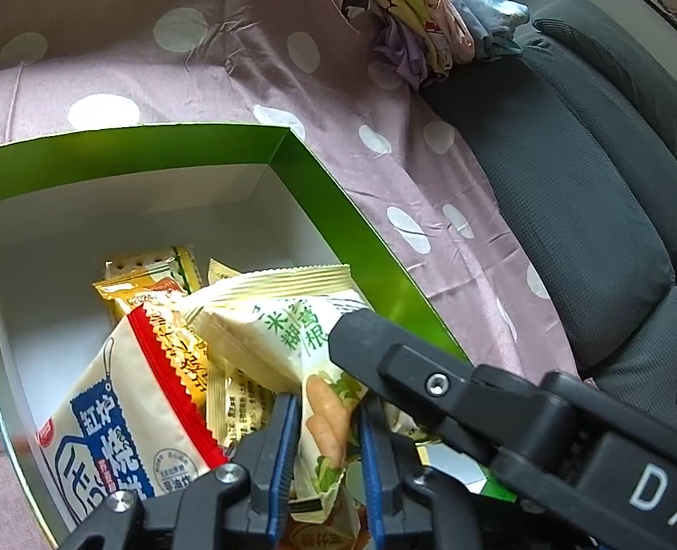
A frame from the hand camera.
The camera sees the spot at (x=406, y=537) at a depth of 5.9 cm.
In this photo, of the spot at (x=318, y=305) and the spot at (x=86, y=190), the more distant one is the spot at (x=86, y=190).
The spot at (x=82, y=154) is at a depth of 14.5 cm.
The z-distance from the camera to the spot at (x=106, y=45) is 28.9 cm.
